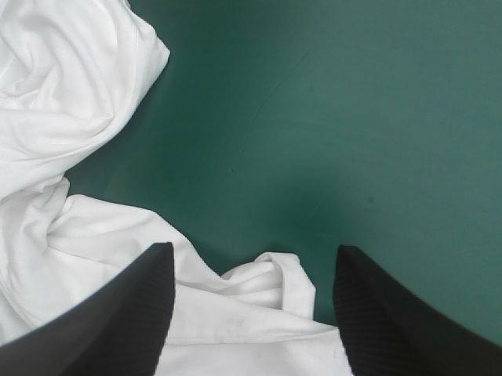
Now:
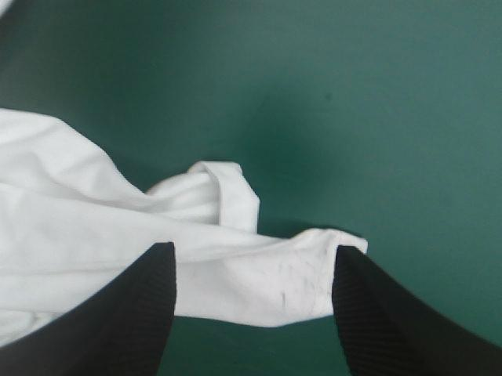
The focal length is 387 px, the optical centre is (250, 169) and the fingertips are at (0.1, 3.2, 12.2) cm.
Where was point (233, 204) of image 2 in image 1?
[293, 292]
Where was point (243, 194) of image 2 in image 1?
[301, 283]
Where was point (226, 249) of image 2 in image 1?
[288, 333]
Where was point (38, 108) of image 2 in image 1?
[138, 203]
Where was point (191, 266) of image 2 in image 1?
[257, 347]
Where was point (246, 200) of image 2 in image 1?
[304, 289]
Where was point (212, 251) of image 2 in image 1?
[277, 334]
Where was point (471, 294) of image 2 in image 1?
out of view
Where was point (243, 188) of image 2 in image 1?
[301, 277]
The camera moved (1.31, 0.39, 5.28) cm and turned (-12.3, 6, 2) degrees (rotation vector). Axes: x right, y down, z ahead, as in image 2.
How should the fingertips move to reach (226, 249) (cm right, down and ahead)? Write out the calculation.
Match in image 1: (288, 333)
Lens distortion: small
Without the rotation = (288, 333) rotated by (12.3, -6, -2) degrees = (250, 241)
Disparity in x = 250 − 226 = 24 px
Pixels from centre = 250 − 250 = 0 px
Depth = (focal length × move right − pixels from centre × move ahead) / disparity = (387 × 1.31 − 0 × 5.28) / 24 = (506.97 − 0) / 24 = 506.97 / 24 = 21.1 cm
Right of the camera = (x − centre x) × depth / focal length = (226 − 250) × 21.1 / 387 = -1.3 cm
Down from the camera = (y − centre y) × depth / focal length = (249 − 169) × 21.1 / 387 = 4.4 cm
Offset = (right, down, depth) − fingertips = (-1.3, 4.4, 21.1) − (0.1, 3.2, 12.2) = (-1.4, 1.2, 8.9) cm
Between the fingers? no
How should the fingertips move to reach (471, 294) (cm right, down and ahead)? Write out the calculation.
Match in image 1: out of view, so can't triangulate
Depth by eye ≈ 23.5 cm
Right of the camera ≈ 13.3 cm
Down from the camera ≈ 7.5 cm
Offset = (right, down, depth) − fingertips = (13.3, 7.5, 23.5) − (0.1, 3.2, 12.2) = (13.2, 4.3, 11.3) cm
Between the fingers? no
